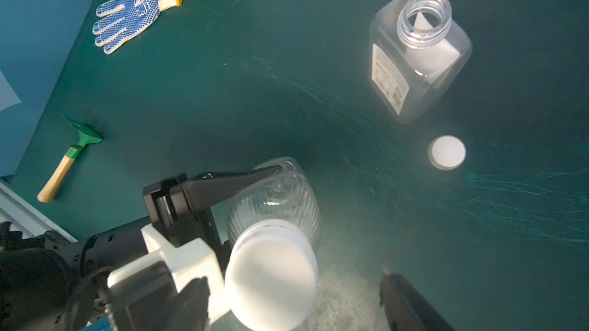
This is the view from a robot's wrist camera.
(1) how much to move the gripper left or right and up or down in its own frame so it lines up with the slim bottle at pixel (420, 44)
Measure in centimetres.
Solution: 10.3 cm right and 6.5 cm up
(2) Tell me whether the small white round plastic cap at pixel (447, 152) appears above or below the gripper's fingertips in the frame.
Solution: above
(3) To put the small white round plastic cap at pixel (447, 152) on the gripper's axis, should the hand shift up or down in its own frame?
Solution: down
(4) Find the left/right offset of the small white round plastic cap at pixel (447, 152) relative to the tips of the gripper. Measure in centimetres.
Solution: 19.0 cm right
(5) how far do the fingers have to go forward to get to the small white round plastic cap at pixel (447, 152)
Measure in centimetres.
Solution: approximately 22.5 cm
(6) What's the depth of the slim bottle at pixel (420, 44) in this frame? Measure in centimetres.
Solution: approximately 21.6 cm
